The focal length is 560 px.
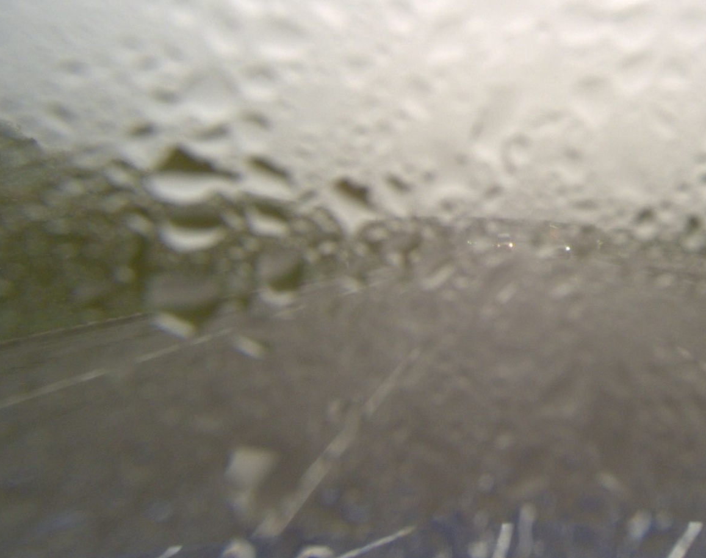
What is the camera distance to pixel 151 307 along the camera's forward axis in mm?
16771

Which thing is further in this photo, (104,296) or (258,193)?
(258,193)

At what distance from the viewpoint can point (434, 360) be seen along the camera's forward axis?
7.77 metres

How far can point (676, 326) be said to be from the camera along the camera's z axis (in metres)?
9.01

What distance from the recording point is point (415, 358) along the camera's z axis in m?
8.01

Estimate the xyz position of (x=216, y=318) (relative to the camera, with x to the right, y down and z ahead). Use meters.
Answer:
(-2.90, 0.87, 14.53)

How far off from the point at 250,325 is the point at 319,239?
29.9 metres

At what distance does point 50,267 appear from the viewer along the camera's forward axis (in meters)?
18.6

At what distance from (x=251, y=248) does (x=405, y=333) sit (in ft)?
70.2

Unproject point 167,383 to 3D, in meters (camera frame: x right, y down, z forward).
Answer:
(-2.11, 1.26, 7.91)

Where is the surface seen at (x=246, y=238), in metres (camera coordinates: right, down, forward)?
(-5.06, -2.23, 32.22)

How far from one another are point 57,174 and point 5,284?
2173 centimetres

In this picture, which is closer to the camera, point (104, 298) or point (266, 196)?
point (104, 298)

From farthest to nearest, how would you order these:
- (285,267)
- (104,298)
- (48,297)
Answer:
(285,267) > (104,298) > (48,297)

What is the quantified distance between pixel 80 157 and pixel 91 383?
3798 centimetres

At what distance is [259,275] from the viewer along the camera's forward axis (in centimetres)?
2743

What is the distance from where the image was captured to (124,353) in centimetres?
1044

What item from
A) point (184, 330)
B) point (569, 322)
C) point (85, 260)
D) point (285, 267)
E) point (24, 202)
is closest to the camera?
point (569, 322)

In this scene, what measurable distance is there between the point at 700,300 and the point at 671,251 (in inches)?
514

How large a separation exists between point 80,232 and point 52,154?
20.5 m

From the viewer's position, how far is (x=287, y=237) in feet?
123

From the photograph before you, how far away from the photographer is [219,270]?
25.1 metres

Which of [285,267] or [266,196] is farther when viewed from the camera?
[266,196]
